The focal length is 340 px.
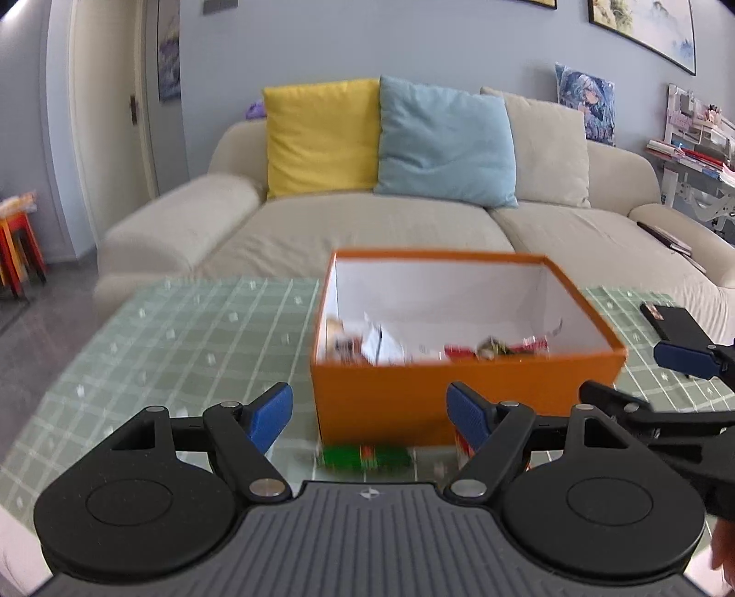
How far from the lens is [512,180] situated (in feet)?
3.045

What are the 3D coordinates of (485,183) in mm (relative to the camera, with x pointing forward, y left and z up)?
(914, -337, 360)

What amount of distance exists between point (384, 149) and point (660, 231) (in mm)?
1000

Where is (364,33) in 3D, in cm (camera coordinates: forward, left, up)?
(101.7, 2.2, 106.1)

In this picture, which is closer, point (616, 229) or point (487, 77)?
point (616, 229)

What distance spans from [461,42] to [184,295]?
1320 mm

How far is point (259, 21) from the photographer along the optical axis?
0.976 meters

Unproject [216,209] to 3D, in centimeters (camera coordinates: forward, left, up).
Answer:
(83.7, 41.4, 26.5)

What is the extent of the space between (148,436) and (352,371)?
17.9cm

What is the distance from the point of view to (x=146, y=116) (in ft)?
6.372

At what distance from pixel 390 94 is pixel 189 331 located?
2.895 ft

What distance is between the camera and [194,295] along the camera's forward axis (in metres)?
0.543

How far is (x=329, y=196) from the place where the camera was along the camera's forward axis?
0.980 metres

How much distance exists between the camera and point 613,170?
3.491 feet

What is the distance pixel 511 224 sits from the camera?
2.713ft

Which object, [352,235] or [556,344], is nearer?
[556,344]

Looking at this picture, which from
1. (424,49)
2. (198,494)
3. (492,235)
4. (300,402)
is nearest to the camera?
(198,494)

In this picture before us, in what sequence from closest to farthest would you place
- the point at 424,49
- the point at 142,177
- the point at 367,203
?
the point at 367,203 → the point at 424,49 → the point at 142,177

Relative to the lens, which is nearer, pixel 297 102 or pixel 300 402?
pixel 300 402

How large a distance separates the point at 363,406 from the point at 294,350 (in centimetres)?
18.8

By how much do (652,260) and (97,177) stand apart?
282.3 cm

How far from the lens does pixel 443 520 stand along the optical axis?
0.051 metres

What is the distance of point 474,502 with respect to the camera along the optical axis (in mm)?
56
